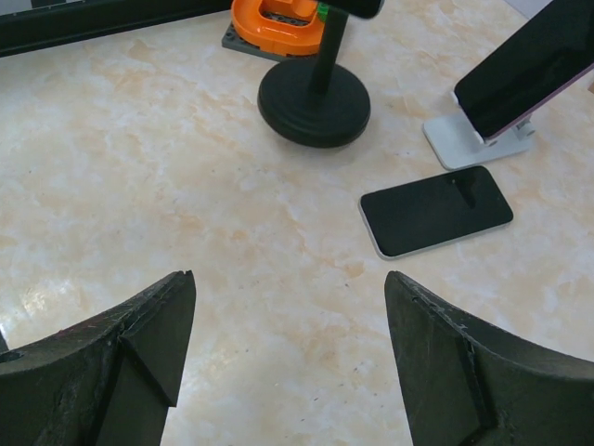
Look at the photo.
### How far from the camera would you say the surface at (282,387) is? Give it in cm.
32.7 cm.

### How far from the camera would you say the surface at (262,266) is? Give it in cm.
36.9 cm.

### How far from the camera would you say the surface at (150,231) is? Give it in cm.
37.5 cm.

### How far from the camera would you say the surface at (445,118) is? Give it in cm.
44.8 cm.

